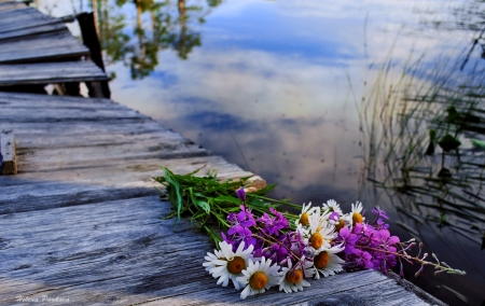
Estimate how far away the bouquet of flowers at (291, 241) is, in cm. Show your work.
Opposite edges: (169, 214), (462, 274)
Physical span ≈ 30.4 cm
Apparent span = sqrt((462 - 169)^2 + (274 - 214)^2) = 299 px
Focal length ≈ 370 px
Depth = focal length * physical span / apparent span = 370 * 30.4 / 299 = 37.6 cm
